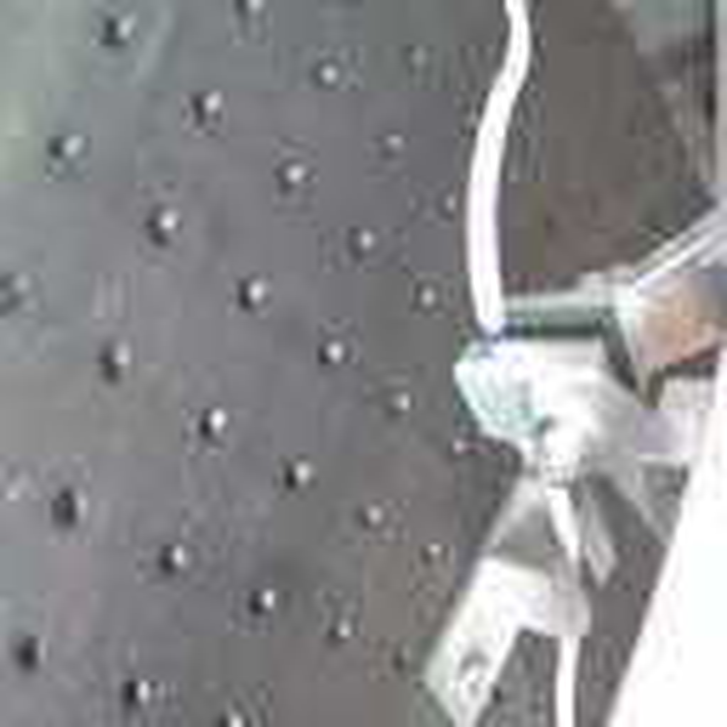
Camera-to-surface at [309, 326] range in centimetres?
The depth is 15 cm.
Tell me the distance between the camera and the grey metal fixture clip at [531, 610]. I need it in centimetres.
It's 18 cm away.
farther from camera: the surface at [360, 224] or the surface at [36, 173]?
The surface at [360, 224] is deeper.
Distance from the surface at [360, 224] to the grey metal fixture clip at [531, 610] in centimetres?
approx 11 cm
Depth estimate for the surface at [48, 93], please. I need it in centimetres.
That's 11 cm.
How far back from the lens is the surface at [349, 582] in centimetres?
Its depth is about 15 cm.
